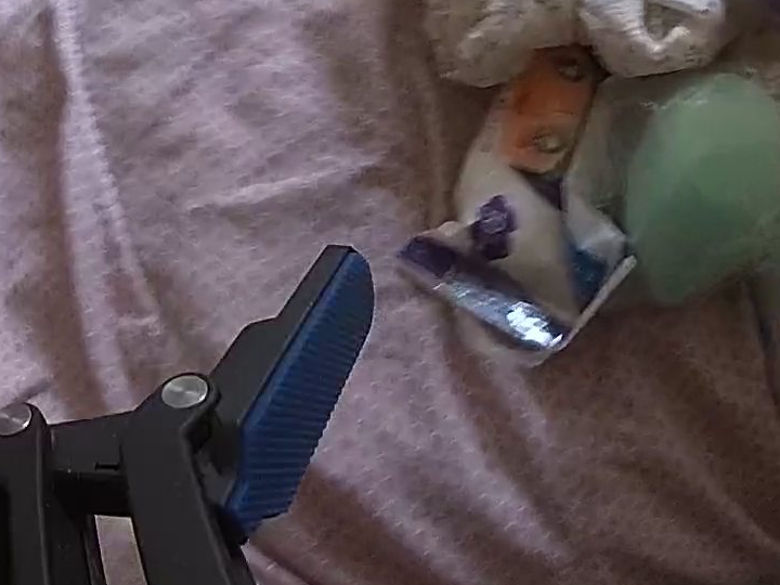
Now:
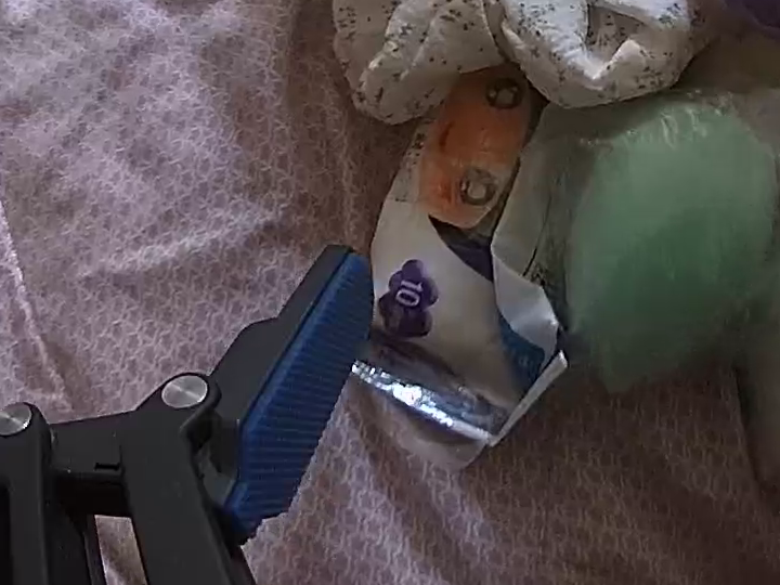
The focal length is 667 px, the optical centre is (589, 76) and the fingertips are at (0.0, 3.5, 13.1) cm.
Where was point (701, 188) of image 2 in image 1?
[730, 145]
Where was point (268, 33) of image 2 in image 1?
[370, 11]
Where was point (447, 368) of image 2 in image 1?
[520, 288]
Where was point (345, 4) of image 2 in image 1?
out of view
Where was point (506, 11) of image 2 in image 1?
out of view
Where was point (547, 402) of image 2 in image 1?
[604, 314]
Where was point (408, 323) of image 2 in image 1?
[492, 246]
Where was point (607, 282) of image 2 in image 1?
[654, 220]
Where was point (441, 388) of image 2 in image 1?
[513, 304]
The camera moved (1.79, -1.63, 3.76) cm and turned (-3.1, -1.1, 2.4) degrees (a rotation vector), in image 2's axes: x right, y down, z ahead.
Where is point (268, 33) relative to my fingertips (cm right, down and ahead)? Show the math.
Same point in image 1: (370, 11)
Lens distortion: too large to triangulate
Depth ≈ 16.2 cm
Right of the camera ≈ -8.5 cm
Down from the camera ≈ -1.1 cm
Offset = (right, down, depth) - fingertips = (-8.5, -1.1, 16.2) - (0.0, 3.5, 13.1) = (-8.5, -4.6, 3.1) cm
Would closing now pinch that exact spot? no
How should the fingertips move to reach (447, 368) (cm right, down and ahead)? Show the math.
Same point in image 1: (520, 288)
Lens distortion: too large to triangulate
Depth ≈ 12.6 cm
Right of the camera ≈ -2.9 cm
Down from the camera ≈ 6.0 cm
Offset = (right, down, depth) - fingertips = (-2.9, 6.0, 12.6) - (0.0, 3.5, 13.1) = (-2.9, 2.5, -0.5) cm
Would closing now pinch that exact spot? no
